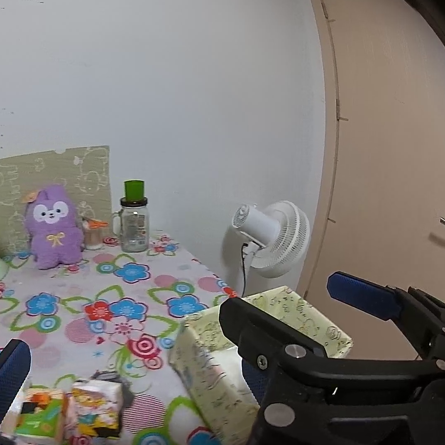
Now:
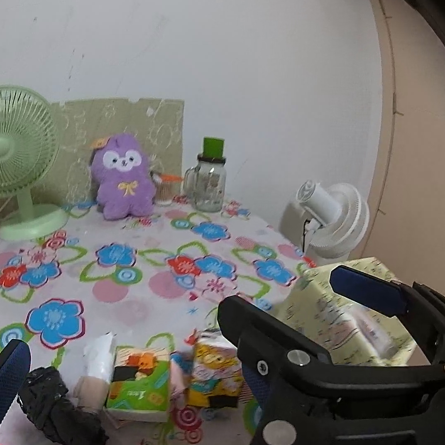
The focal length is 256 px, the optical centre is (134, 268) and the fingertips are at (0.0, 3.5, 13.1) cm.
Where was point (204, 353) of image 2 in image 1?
[77, 395]
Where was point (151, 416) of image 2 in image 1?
[45, 441]
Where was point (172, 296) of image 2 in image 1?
[82, 341]
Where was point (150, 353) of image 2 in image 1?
[46, 392]
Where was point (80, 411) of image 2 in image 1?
[0, 436]
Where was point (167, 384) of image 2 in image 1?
[57, 417]
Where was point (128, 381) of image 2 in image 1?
[29, 413]
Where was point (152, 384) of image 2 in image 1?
[45, 416]
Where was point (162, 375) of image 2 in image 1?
[54, 409]
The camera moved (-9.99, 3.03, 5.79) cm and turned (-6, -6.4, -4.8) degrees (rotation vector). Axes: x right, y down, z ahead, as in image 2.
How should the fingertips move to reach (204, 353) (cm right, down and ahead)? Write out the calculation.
In image 1: (77, 395)
Lens distortion: too large to triangulate
Depth by eye ≈ 20.0 cm
Right of the camera ≈ 5.9 cm
Down from the camera ≈ 7.1 cm
From the fingertips = (right, down, depth) - fingertips = (5.9, 7.1, 20.0) - (0.0, 3.5, 13.1) = (5.9, 3.6, 6.9) cm
If I closed now, would that point be between the fingertips? no
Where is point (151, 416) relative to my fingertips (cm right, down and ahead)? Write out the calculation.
In image 1: (45, 441)
Lens distortion: too large to triangulate
Depth by eye ≈ 19.2 cm
Right of the camera ≈ 1.4 cm
Down from the camera ≈ 12.6 cm
From the fingertips = (right, down, depth) - fingertips = (1.4, 12.6, 19.2) - (0.0, 3.5, 13.1) = (1.4, 9.1, 6.1) cm
If I closed now, would that point be between the fingertips? no
